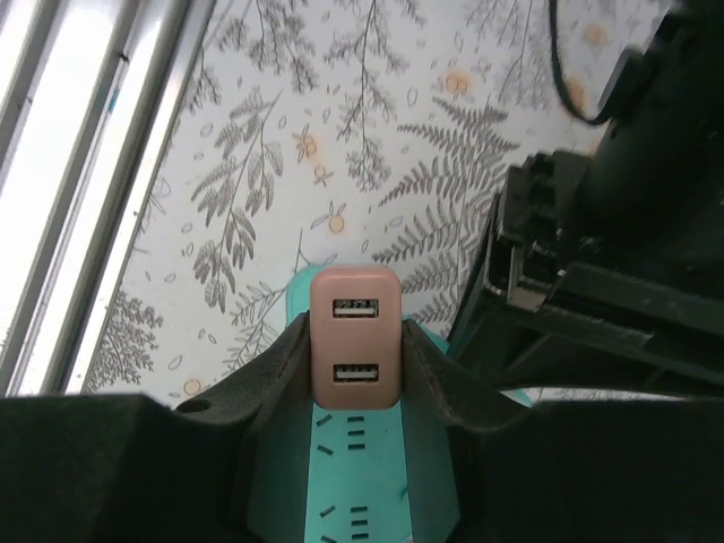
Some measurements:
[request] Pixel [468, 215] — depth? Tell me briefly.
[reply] The z-distance from the camera to pixel [468, 215] is 257mm.
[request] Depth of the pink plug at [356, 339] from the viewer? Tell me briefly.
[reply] The camera depth at the pink plug at [356, 339] is 127mm.
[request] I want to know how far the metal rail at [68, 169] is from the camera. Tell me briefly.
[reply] The metal rail at [68, 169] sits 197mm from the camera.
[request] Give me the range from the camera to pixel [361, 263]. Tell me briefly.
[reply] The camera is separated from pixel [361, 263] by 238mm.
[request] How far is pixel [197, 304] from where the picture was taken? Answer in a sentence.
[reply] Relative to the camera, pixel [197, 304] sits at a depth of 213mm.
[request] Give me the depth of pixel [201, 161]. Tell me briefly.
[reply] Pixel [201, 161] has a depth from the camera of 213mm.
